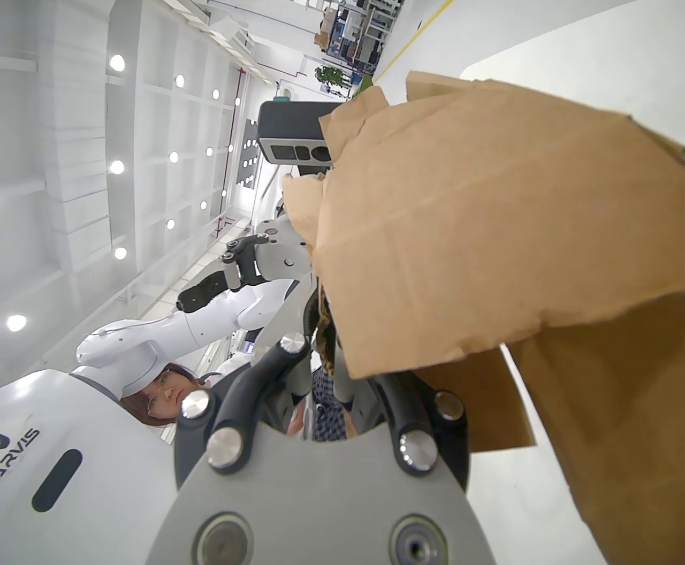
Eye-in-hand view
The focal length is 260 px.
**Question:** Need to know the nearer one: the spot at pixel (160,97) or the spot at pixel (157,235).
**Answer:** the spot at pixel (160,97)

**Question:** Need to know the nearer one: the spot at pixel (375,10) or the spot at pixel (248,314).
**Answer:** the spot at pixel (248,314)

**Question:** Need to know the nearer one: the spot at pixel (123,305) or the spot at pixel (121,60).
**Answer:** the spot at pixel (121,60)

